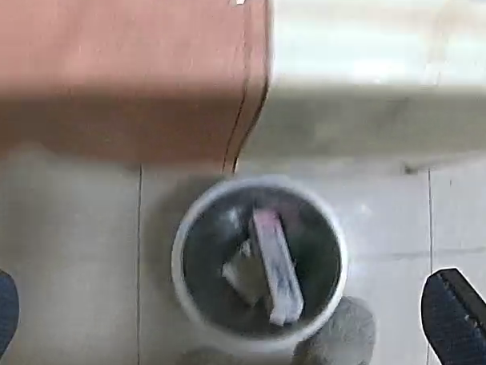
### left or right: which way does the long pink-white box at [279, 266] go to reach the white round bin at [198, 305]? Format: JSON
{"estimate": "left"}

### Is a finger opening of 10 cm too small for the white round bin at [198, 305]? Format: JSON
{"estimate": true}

